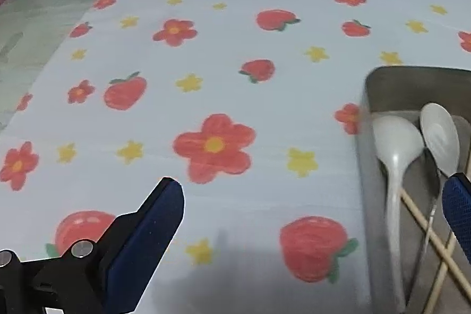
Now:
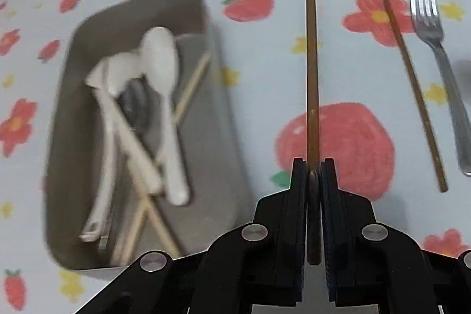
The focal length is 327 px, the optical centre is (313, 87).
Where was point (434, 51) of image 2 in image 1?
out of view
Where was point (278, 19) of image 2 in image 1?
out of view
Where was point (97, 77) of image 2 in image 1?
[383, 136]
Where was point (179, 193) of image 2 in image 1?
out of view
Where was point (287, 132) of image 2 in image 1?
out of view
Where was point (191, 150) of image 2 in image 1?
out of view
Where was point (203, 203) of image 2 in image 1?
out of view
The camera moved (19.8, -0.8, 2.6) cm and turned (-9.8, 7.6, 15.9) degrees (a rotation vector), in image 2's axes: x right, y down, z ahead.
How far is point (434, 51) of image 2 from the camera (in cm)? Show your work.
In image 1: out of view, so can't triangulate
Depth by eye ≈ 26.4 cm
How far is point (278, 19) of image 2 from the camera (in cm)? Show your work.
In image 1: out of view, so can't triangulate
Depth by eye ≈ 29.2 cm
